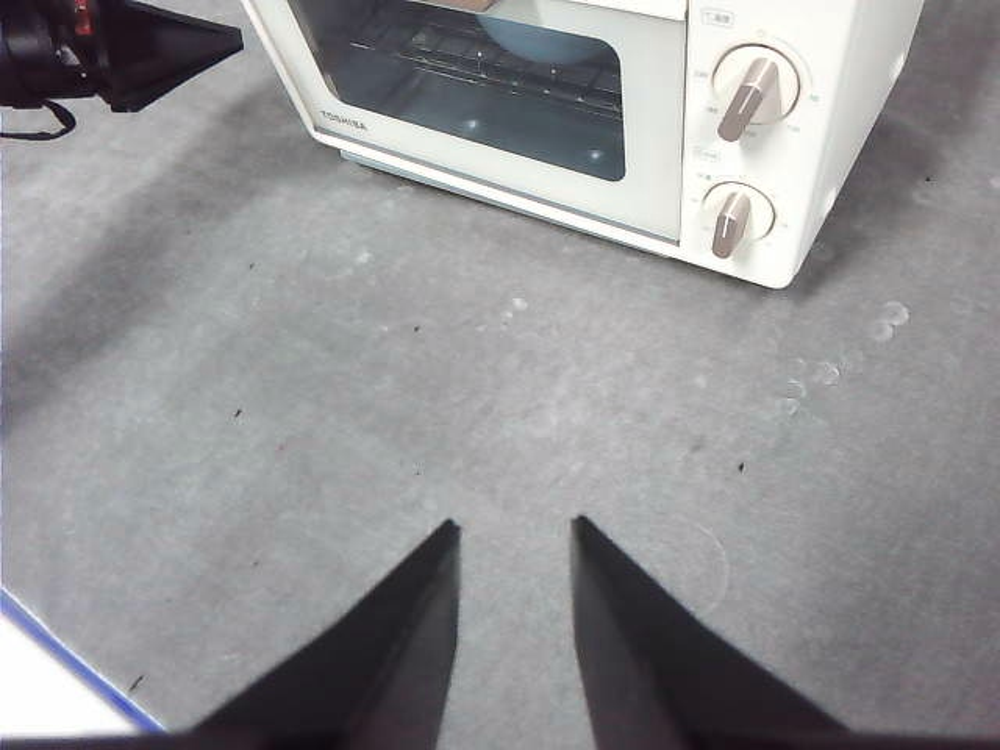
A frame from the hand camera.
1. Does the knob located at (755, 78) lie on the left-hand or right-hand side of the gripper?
right
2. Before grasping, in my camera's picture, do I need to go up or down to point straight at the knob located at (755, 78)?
up
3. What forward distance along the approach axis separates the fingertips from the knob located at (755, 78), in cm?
roughly 20.0 cm
